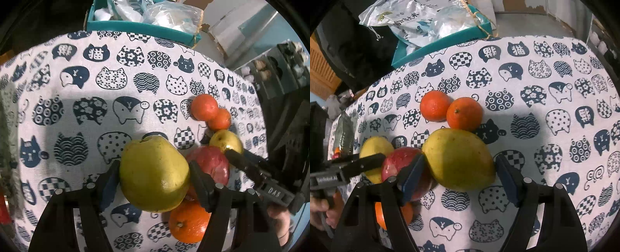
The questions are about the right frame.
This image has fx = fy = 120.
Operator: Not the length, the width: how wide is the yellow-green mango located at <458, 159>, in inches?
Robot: 2.4in.
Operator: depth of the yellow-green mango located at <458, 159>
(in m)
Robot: 0.101m.
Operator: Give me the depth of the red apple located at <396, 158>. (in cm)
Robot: 11.8cm.
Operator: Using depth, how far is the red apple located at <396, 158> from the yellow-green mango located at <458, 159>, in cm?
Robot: 7.3cm.
